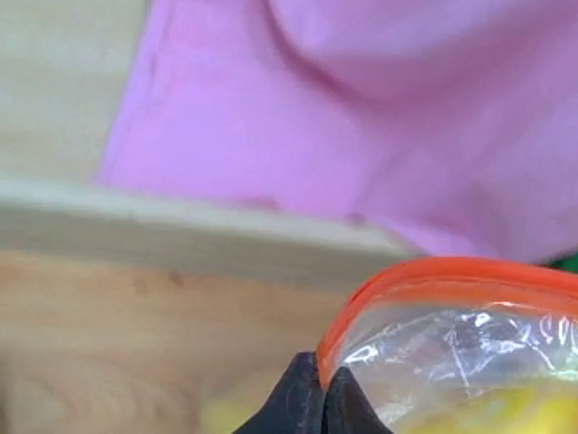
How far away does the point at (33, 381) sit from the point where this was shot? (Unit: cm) Somewhere near 34.8 cm.
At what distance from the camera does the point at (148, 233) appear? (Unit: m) 0.369 m from the camera.
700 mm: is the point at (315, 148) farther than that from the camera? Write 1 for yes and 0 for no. 0
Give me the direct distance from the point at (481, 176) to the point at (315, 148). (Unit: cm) Around 13.4 cm, point to point.
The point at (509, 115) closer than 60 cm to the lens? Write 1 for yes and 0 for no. 1
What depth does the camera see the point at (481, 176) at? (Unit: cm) About 35.4 cm from the camera.
